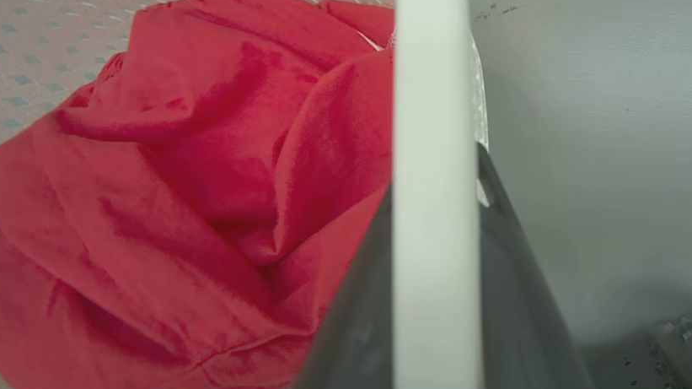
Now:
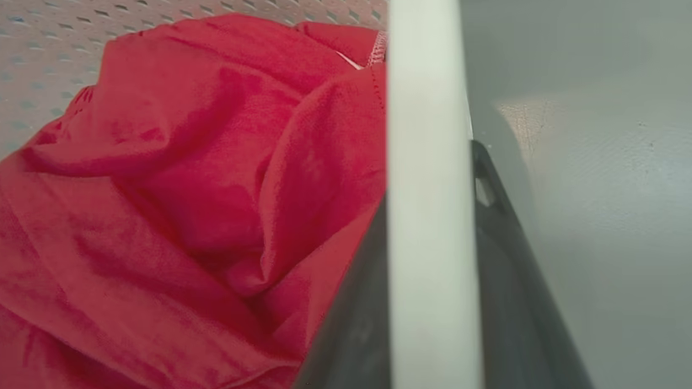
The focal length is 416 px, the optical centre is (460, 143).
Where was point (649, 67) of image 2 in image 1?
out of view
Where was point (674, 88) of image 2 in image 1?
out of view
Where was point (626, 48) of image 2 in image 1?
out of view
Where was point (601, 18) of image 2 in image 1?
out of view
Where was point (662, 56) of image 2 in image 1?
out of view
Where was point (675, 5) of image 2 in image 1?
out of view
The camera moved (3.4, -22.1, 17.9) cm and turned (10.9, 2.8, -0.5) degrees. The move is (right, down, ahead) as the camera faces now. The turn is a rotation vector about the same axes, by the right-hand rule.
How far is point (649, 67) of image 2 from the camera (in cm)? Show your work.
In image 1: out of view, so can't triangulate
Estimated depth ≈ 20.7 cm
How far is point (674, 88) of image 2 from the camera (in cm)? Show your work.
In image 1: out of view, so can't triangulate
Estimated depth ≈ 20.3 cm
